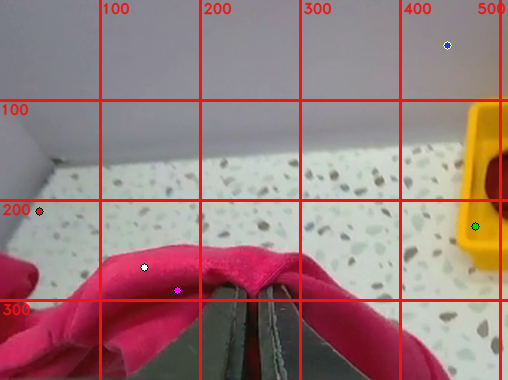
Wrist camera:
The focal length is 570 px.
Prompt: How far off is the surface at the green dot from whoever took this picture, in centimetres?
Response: About 67.2 centimetres

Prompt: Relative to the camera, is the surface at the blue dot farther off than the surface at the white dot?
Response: Yes

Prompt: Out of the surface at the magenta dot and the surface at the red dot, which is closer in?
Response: The surface at the magenta dot

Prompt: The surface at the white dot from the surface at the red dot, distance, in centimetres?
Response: About 96.1 centimetres

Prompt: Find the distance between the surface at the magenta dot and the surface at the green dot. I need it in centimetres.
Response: About 60.1 centimetres

